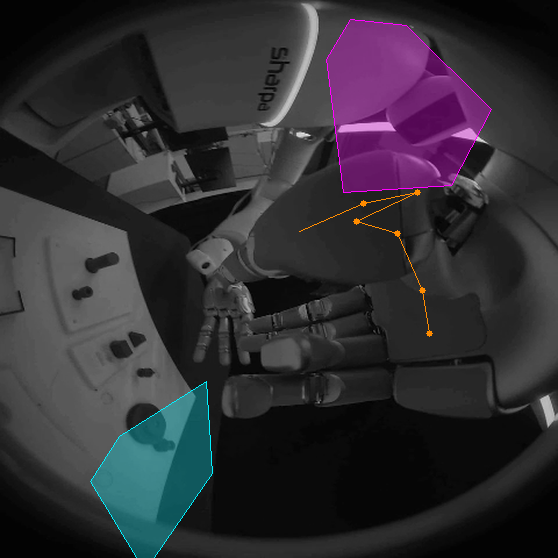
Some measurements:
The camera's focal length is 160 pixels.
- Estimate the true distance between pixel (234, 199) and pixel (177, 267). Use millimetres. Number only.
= 1156
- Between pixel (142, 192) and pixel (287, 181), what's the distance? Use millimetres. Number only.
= 1251
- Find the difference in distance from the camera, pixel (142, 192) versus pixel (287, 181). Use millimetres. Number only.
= 587
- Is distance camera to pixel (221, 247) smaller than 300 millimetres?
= no
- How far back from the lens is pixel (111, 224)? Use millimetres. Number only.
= 213
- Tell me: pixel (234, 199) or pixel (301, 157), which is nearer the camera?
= pixel (301, 157)
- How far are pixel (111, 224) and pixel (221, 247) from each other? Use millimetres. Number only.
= 211
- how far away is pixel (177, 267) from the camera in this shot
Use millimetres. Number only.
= 466
